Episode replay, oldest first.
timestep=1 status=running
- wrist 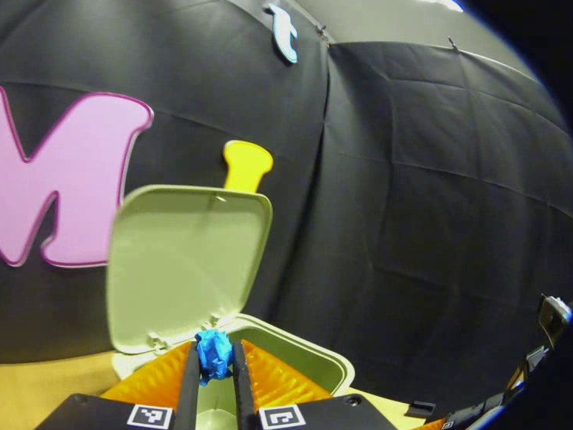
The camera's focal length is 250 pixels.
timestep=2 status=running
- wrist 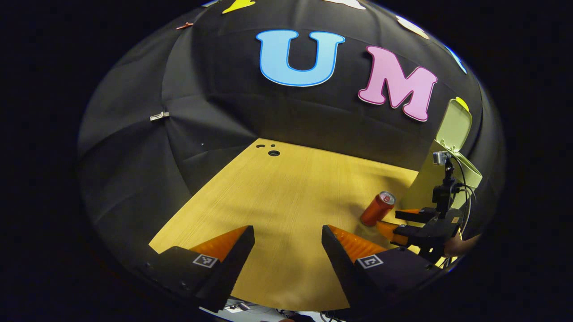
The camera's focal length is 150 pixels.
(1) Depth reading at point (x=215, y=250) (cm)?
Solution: 9 cm
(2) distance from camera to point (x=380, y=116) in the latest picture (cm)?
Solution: 45 cm
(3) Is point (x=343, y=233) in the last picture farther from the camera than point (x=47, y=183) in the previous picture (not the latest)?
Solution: nope
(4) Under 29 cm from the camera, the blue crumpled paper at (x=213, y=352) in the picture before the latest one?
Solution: yep
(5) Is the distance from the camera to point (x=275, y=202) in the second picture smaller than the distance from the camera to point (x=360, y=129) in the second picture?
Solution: yep
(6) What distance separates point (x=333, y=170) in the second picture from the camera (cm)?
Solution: 55 cm
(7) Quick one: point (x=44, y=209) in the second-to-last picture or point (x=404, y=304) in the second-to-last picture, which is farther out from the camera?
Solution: point (x=404, y=304) in the second-to-last picture
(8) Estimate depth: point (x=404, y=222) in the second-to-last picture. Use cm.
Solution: 71 cm
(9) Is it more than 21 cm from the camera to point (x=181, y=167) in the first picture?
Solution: yep
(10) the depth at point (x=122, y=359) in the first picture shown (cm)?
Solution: 16 cm
